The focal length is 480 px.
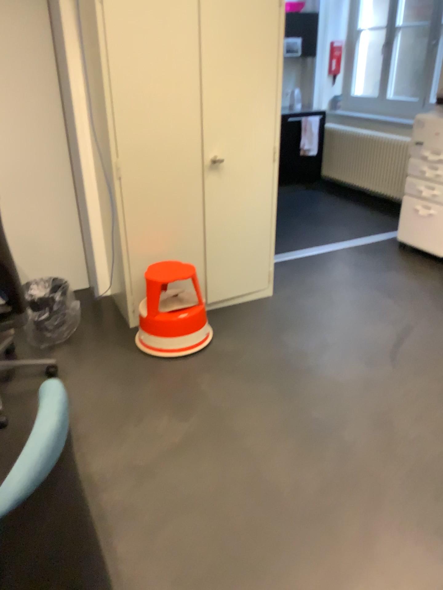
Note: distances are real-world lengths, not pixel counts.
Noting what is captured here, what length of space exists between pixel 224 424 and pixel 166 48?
1.83 meters

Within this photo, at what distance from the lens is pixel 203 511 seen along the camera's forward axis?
173cm

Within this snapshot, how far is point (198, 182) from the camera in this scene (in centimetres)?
276

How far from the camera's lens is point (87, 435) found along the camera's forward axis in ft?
6.82

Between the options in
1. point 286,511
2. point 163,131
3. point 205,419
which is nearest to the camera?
point 286,511

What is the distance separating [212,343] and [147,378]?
1.49 ft

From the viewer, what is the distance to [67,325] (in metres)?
2.80

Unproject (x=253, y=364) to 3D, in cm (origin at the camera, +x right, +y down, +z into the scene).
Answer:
(18, 40, 257)

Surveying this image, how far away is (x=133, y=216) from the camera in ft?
8.82

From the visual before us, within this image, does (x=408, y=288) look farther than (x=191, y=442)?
Yes

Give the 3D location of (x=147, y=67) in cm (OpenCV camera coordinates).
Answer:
(-36, -110, 240)

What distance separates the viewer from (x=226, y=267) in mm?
3062

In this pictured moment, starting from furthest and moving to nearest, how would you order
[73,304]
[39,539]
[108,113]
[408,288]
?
[408,288], [73,304], [108,113], [39,539]

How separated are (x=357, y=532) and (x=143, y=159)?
6.51ft

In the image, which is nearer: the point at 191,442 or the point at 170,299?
the point at 191,442

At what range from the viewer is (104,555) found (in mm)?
1067

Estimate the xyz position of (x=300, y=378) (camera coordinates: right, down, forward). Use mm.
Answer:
(401, 452, 2445)

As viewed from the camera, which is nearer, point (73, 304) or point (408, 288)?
point (73, 304)

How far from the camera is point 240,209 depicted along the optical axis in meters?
2.95

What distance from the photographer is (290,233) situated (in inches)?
172

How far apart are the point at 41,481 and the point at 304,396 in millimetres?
1686

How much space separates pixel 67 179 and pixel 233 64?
4.23ft

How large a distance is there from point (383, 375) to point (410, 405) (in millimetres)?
257
